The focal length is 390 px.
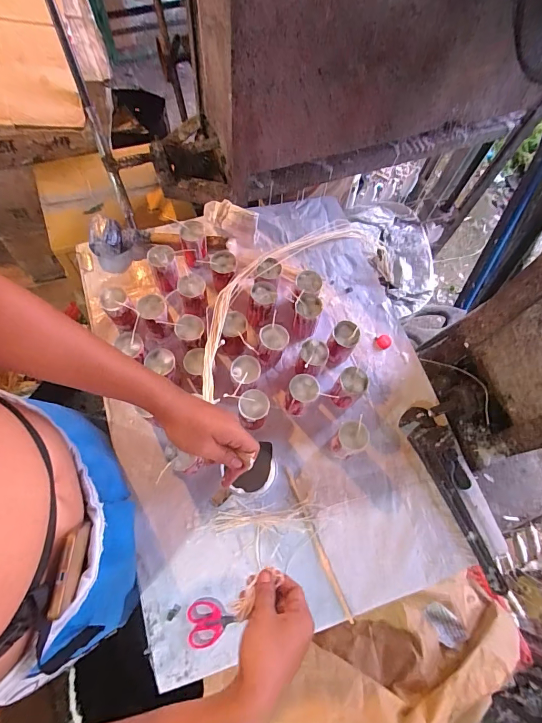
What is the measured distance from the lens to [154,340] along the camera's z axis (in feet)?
2.473

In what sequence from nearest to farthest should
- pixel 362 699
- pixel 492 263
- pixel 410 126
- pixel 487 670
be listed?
pixel 362 699 → pixel 487 670 → pixel 410 126 → pixel 492 263

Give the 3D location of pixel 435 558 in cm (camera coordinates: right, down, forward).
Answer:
(27.3, 32.6, 63.7)

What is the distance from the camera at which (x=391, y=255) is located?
1017mm

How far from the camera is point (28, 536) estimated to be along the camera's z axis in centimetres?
32.7

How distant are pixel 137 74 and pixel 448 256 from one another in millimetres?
1630

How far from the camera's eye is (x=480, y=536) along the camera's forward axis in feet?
2.175

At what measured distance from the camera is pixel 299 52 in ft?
2.062

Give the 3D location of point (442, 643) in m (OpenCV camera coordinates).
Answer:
(0.338, 0.556, 0.758)

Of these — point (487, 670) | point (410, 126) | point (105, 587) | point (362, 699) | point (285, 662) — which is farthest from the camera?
point (410, 126)

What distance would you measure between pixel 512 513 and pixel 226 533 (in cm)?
113.3

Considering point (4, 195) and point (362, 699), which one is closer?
point (362, 699)

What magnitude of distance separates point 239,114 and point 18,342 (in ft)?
1.905

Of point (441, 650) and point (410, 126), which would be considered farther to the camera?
point (410, 126)

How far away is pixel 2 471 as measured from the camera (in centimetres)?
32.1

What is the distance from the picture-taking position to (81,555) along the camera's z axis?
16.19 inches

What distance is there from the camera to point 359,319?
81.0 centimetres

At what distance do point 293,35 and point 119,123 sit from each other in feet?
3.270

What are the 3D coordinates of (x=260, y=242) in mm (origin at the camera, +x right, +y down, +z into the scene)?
(-24, -263, 854)

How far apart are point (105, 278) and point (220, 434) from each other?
0.499m

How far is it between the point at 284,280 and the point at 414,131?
1.558ft

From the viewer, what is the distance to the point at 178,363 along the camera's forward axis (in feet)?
2.285
